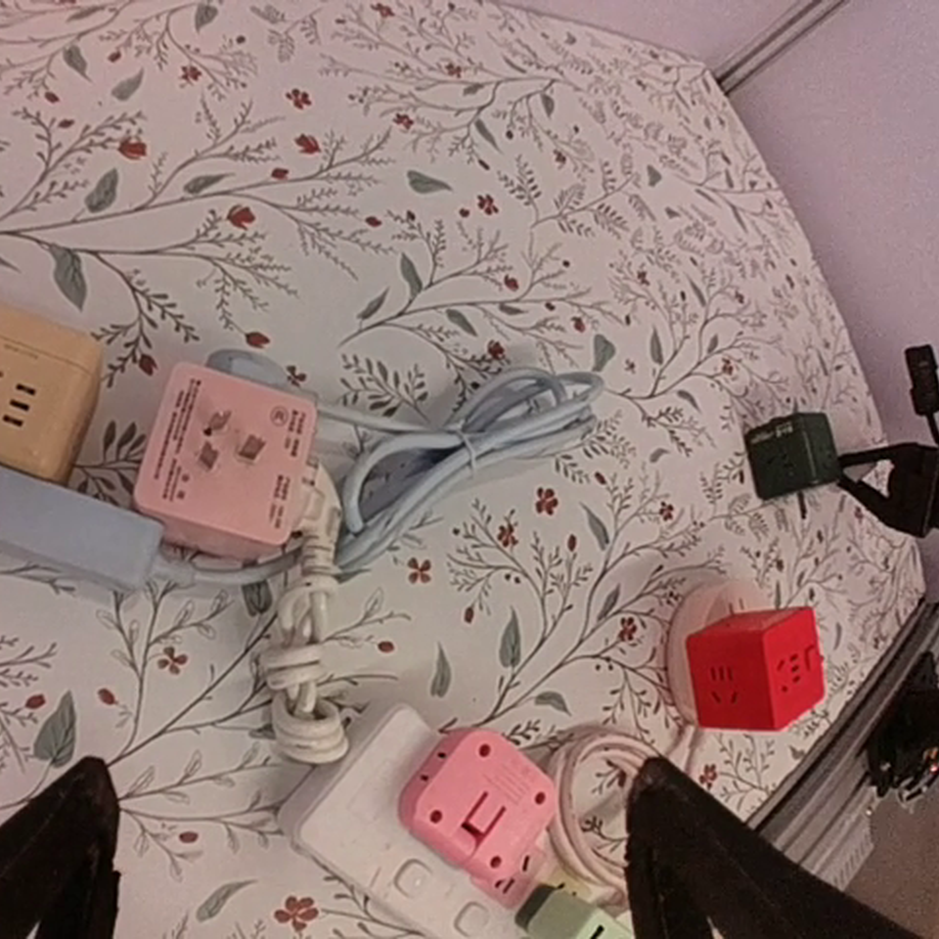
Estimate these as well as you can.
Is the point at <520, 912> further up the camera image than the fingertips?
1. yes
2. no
2. no
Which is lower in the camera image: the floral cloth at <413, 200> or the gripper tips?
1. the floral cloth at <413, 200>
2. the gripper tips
2. the gripper tips
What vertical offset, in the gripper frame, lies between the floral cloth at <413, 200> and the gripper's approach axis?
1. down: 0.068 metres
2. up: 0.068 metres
2. up: 0.068 metres
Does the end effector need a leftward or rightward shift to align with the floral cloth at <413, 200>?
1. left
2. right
2. right
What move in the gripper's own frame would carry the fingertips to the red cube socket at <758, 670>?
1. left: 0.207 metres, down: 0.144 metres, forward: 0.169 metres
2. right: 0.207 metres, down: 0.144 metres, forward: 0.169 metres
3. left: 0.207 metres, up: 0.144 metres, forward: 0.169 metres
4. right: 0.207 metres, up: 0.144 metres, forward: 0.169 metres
2. right: 0.207 metres, down: 0.144 metres, forward: 0.169 metres
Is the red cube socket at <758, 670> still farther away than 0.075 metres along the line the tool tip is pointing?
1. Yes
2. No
1. Yes
